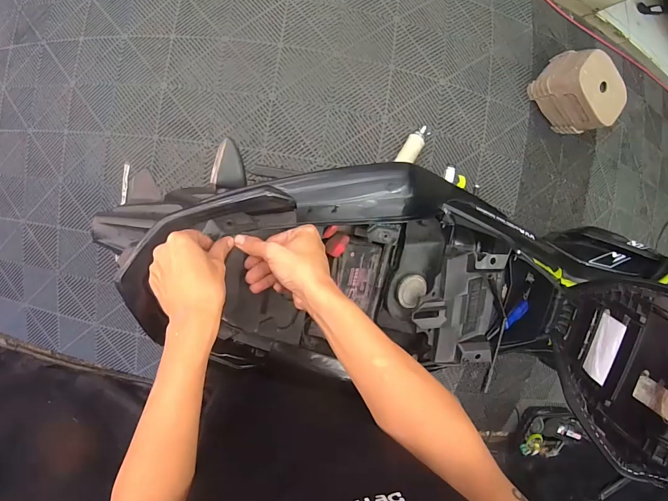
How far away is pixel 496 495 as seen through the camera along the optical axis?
0.253 metres

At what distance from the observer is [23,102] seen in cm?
109.6

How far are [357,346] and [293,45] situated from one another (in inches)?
45.84

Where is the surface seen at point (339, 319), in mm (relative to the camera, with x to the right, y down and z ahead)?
(6, 71, 393)

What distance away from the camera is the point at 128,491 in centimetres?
24.0

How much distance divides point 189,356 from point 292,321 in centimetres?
21.2

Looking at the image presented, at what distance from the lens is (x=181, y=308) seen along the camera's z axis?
358mm

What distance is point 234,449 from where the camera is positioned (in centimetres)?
36.4

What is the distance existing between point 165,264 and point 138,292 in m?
0.064

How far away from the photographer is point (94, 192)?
123.5 cm

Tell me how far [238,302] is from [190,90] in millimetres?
1030

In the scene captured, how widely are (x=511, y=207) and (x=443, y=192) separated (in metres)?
0.959

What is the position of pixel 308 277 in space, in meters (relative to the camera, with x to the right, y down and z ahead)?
(-0.026, 0.029, 0.407)

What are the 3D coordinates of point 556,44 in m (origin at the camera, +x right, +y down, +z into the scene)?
(0.992, -0.842, 1.243)

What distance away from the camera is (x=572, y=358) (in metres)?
0.621

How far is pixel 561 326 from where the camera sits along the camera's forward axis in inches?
27.16

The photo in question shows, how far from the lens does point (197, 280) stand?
36.7 cm

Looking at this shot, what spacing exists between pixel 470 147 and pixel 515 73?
1.261ft
